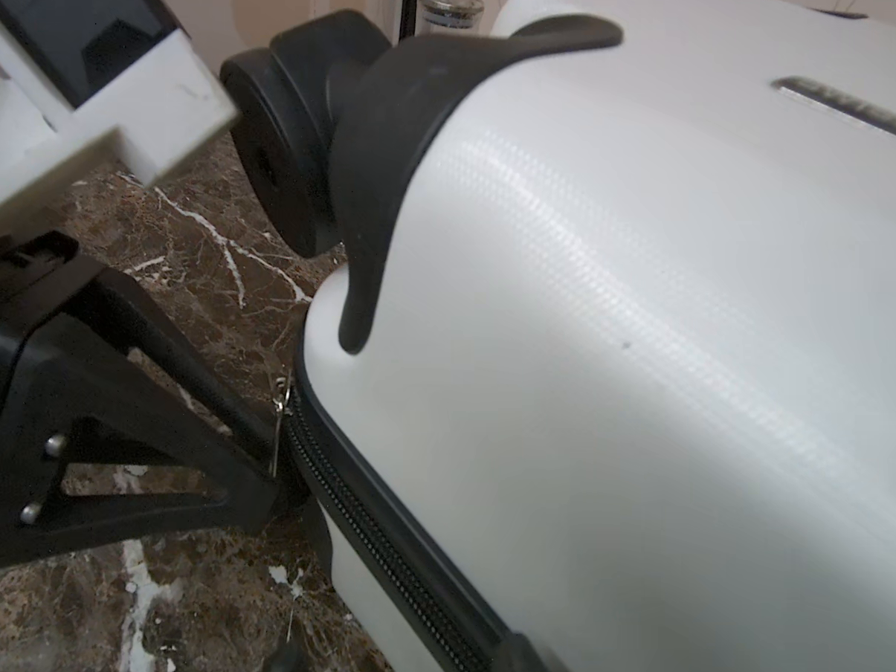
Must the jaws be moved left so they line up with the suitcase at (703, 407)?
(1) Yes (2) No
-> (2)
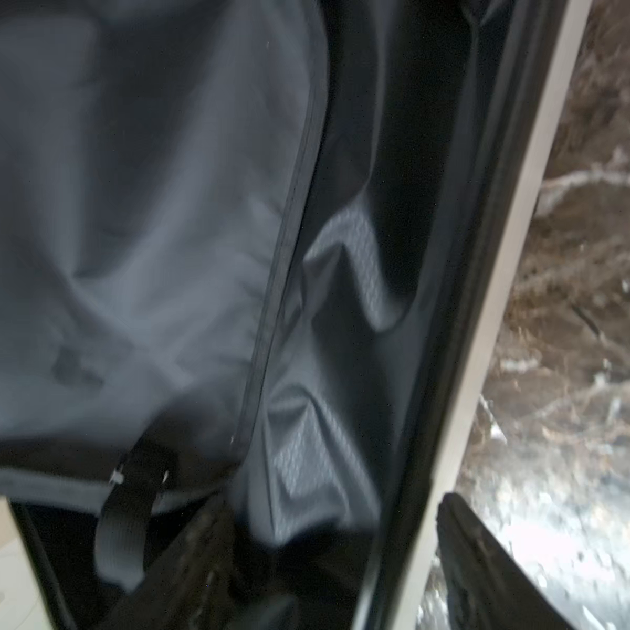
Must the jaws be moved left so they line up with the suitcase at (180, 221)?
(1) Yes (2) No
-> (1)
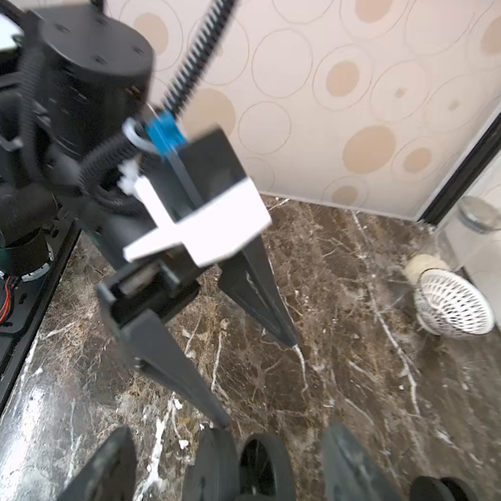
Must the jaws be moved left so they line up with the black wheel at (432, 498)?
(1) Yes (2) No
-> (2)
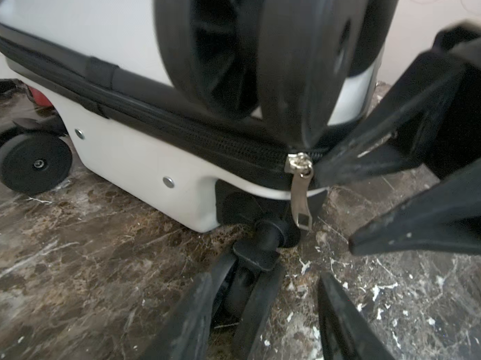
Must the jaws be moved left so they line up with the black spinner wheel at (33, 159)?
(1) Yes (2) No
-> (1)
